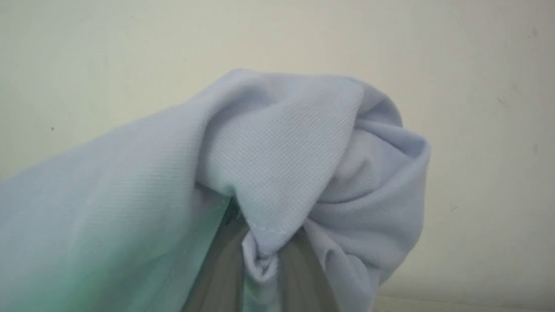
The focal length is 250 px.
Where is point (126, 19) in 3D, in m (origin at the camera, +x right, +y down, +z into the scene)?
(-0.240, -0.217, 0.381)

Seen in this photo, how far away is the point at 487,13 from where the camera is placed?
0.33 meters

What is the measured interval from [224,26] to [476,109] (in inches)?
15.61

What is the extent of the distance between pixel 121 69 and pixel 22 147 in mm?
349

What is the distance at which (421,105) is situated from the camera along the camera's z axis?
38.3cm

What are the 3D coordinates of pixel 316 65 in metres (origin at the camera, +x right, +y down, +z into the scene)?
(0.058, -0.136, 0.379)

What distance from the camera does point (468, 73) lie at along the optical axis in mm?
358

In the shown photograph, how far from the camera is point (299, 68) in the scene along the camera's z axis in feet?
1.26

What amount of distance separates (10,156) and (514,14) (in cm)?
98.4

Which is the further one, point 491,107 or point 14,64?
point 14,64

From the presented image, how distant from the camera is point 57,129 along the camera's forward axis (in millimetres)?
491

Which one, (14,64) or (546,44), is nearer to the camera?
(546,44)

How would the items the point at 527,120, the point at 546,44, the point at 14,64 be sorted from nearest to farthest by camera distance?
the point at 546,44
the point at 527,120
the point at 14,64

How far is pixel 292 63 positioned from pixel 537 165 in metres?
0.42

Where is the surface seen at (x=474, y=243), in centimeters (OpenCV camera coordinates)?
(36.8, 16.5, 47.8)

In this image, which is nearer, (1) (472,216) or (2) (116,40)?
(2) (116,40)

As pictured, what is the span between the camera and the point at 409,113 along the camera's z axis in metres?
0.39

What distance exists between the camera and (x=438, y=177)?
16.94 inches

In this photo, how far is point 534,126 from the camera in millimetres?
374

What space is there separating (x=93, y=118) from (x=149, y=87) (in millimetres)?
147

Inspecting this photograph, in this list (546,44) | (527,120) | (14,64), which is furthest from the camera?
(14,64)

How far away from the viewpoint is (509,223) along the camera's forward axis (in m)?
0.45

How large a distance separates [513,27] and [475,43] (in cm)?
5.1
